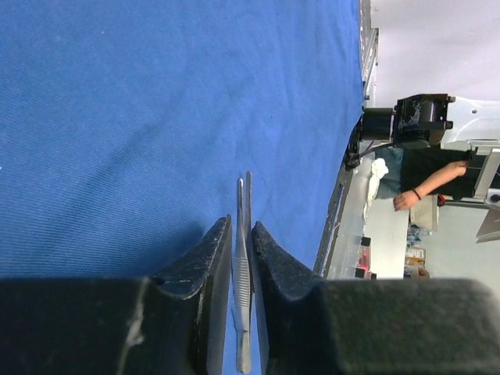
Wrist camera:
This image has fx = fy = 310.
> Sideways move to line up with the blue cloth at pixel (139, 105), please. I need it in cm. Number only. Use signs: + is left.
3.7
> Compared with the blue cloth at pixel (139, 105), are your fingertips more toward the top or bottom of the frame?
bottom
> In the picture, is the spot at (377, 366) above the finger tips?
no
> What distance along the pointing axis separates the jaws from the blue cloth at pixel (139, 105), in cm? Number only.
1.4
